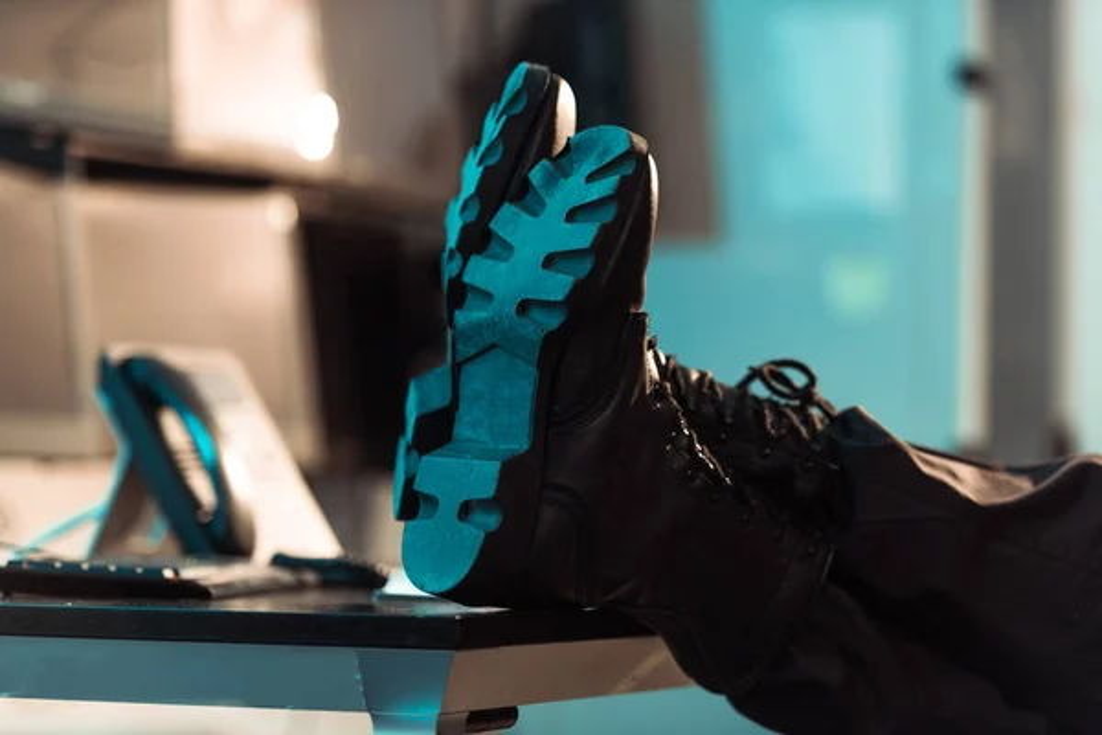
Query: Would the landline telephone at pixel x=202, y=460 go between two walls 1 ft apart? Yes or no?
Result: yes
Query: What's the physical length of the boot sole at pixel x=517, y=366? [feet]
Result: 0.9 ft
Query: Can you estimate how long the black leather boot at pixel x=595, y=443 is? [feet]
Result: 1.0 ft
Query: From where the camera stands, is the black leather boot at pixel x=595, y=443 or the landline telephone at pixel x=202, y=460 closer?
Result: the black leather boot
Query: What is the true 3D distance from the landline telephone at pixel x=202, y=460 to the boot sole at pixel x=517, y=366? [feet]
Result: 1.9 ft
